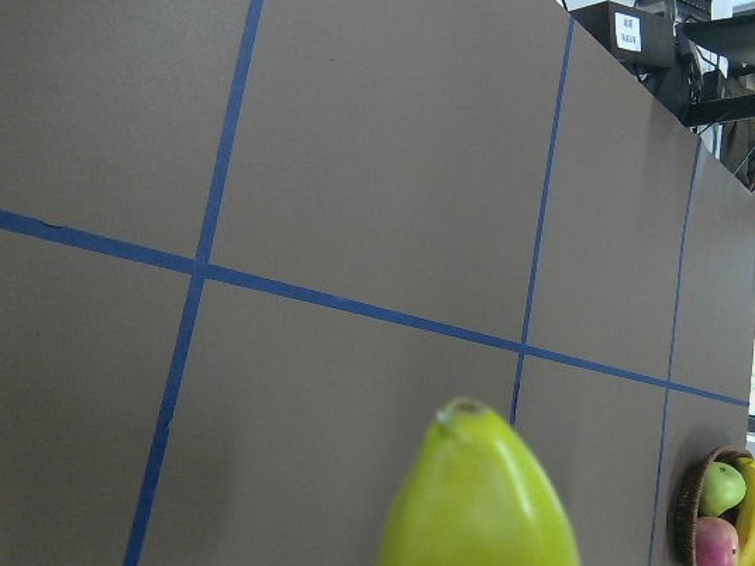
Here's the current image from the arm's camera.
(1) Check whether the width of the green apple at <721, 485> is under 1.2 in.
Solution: No.
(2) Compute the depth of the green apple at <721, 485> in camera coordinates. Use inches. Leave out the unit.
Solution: 39.2
